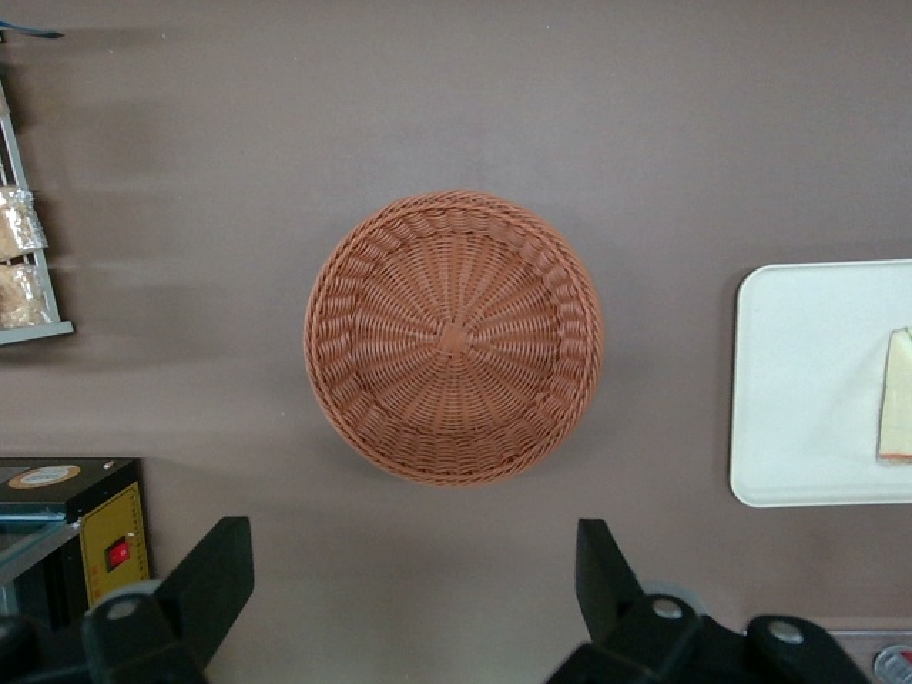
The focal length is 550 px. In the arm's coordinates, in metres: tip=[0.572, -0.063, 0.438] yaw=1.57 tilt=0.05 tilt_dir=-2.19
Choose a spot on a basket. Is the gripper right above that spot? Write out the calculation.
Basket: at (453, 334)
Where the gripper would land: (463, 344)
Error right in the picture ≈ -0.010 m
Error up in the picture ≈ 0.011 m
Picture right, in the arm's axes = (cos(yaw), sin(yaw)) = (cos(1.57), sin(1.57)) = (0.001, 1.000)
Picture up, in the arm's axes = (-sin(yaw), cos(yaw)) = (-1.000, 0.001)
Move = error right · picture right + error up · picture up = -0.010 · (0.001, 1.000) + 0.011 · (-1.000, 0.001) = (-0.011, -0.010) m
Goal = tip + move = (0.572, -0.063) + (-0.011, -0.010) = (0.561, -0.073) m
Distance to move = √((-0.011)² + (-0.010)²) = 0.015 m
Lined up (within 0.02 m)? 0.015 < 0.02, so yes
